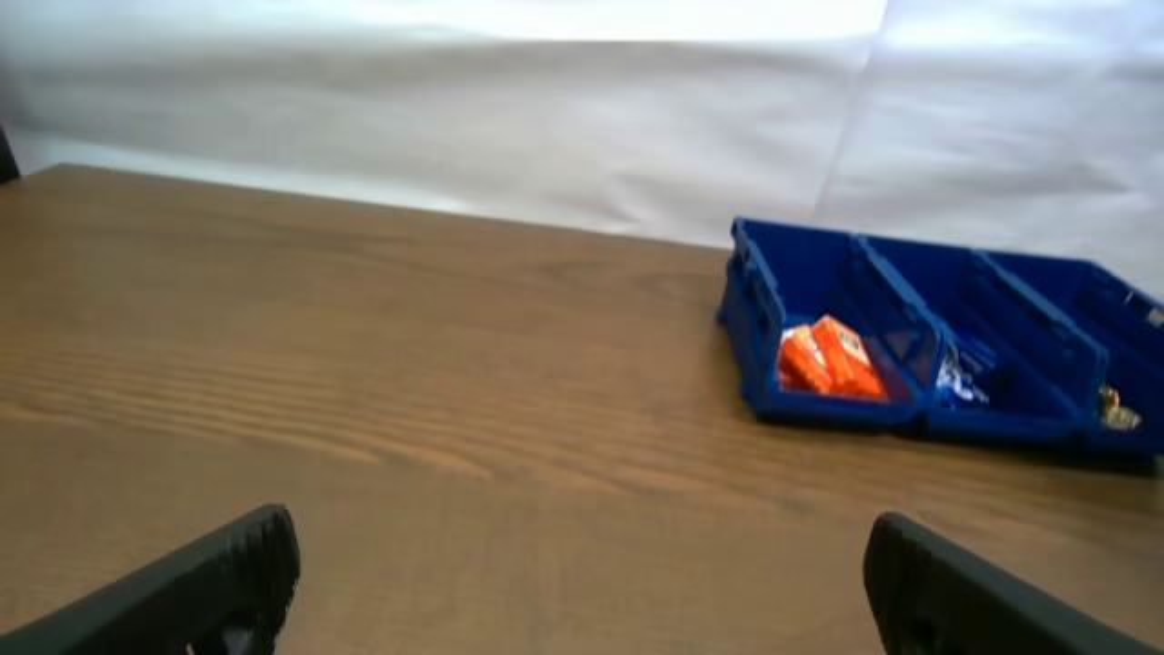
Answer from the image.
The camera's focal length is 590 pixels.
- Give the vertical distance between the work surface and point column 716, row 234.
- 0.018 m
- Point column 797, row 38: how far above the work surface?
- 0.203 m
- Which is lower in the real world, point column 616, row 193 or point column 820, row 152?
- Point column 616, row 193
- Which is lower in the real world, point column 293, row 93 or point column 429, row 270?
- Point column 429, row 270
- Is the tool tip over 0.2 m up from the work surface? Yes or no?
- No
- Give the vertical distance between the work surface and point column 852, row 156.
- 0.111 m
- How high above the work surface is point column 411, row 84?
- 0.124 m
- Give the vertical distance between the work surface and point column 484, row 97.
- 0.121 m
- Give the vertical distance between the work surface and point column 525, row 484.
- 0.000 m
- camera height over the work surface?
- 0.245 m
